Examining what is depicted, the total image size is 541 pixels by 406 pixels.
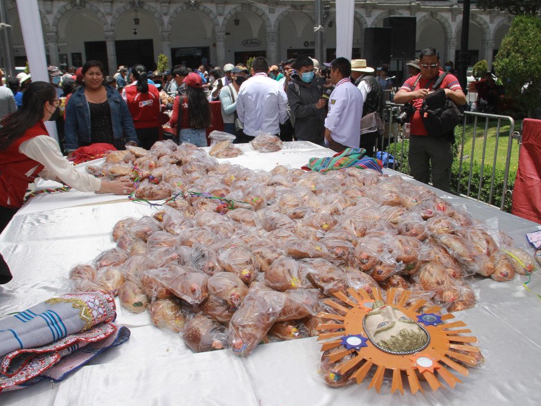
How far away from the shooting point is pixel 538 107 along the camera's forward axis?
42.7 ft

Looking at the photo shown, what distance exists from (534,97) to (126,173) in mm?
12042

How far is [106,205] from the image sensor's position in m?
3.84

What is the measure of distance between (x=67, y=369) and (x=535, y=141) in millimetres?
4384

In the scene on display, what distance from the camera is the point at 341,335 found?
185cm

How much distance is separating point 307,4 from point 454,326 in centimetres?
3074

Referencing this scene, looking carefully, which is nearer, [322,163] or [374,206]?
[374,206]

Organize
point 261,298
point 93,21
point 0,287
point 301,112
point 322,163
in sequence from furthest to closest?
1. point 93,21
2. point 301,112
3. point 322,163
4. point 0,287
5. point 261,298

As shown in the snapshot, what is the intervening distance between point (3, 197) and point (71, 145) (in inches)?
76.6

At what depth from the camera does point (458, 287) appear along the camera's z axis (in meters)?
2.28

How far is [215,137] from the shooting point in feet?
20.2

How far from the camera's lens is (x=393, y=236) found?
254cm

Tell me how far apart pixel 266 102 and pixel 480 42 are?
33697 millimetres

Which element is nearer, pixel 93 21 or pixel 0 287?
pixel 0 287

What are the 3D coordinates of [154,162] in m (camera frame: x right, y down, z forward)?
(-1.18, -0.41, 4.77)

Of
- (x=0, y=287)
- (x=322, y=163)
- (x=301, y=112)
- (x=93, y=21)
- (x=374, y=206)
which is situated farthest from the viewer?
(x=93, y=21)

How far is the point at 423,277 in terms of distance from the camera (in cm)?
233

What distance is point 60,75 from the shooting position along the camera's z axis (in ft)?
38.0

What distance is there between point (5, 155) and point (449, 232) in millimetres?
3136

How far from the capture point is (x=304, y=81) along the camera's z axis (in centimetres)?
663

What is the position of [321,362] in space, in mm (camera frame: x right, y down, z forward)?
(194, 609, 1805)

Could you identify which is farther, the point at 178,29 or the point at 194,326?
the point at 178,29

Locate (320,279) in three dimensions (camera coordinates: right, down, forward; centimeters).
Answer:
(23, 35, 220)
